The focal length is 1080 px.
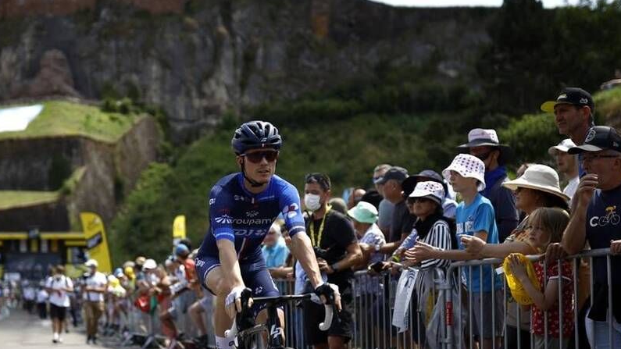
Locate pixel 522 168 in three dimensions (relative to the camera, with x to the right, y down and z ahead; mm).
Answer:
(1940, -56, 10012)

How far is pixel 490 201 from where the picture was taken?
9.84m

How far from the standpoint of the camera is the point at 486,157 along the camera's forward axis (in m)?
10.3

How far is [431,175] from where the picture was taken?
1058 centimetres

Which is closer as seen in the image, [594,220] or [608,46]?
[594,220]

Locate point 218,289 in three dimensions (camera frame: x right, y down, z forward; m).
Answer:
(-0.60, 0.75, 7.03)

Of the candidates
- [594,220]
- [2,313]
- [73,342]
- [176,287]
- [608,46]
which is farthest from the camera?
[608,46]

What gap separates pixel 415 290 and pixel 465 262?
3.22ft

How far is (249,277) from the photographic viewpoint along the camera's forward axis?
24.1ft

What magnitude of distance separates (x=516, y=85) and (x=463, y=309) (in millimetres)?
62016

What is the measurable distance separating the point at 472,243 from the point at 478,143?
8.60 ft

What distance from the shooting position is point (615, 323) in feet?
21.4

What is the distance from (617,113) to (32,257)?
5180 cm

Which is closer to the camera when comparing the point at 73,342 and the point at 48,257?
the point at 73,342

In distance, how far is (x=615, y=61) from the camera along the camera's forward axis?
75105 millimetres

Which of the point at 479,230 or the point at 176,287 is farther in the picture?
the point at 176,287

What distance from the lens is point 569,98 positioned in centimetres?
888

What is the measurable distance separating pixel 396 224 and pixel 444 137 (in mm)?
58691

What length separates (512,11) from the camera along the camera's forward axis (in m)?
69.1

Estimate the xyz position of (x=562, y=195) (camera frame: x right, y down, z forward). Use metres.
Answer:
(1.81, 0.15, 7.92)

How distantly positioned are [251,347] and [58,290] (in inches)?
867

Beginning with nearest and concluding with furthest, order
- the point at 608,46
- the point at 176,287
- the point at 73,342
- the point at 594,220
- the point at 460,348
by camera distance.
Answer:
the point at 594,220, the point at 460,348, the point at 176,287, the point at 73,342, the point at 608,46

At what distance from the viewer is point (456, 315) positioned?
8.62 metres
